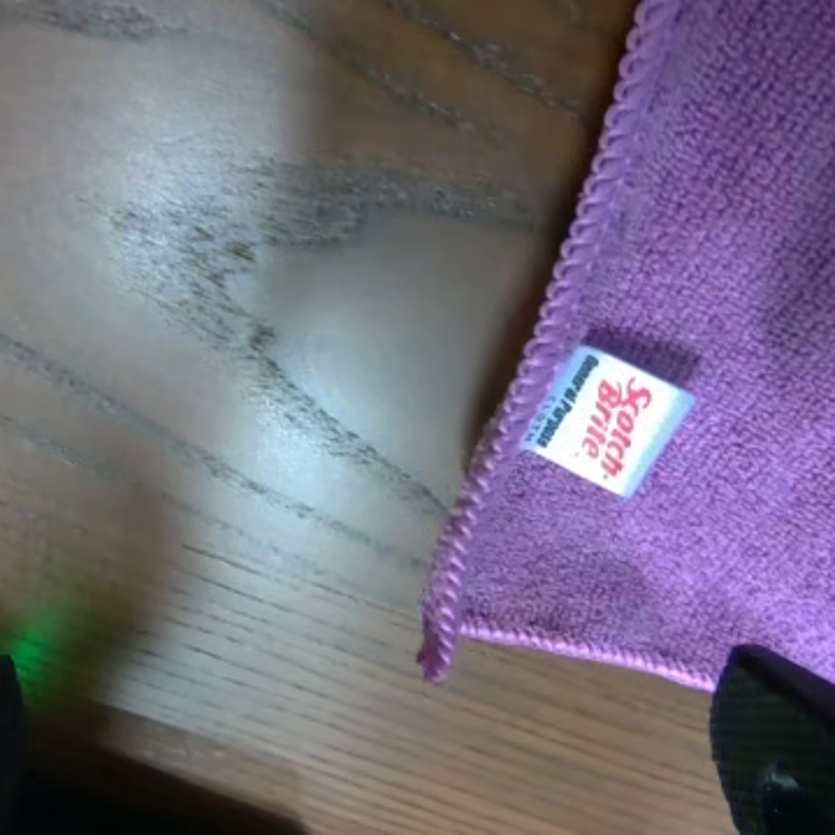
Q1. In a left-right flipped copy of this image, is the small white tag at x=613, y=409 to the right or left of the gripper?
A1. left

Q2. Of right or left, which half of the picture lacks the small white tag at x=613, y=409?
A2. left

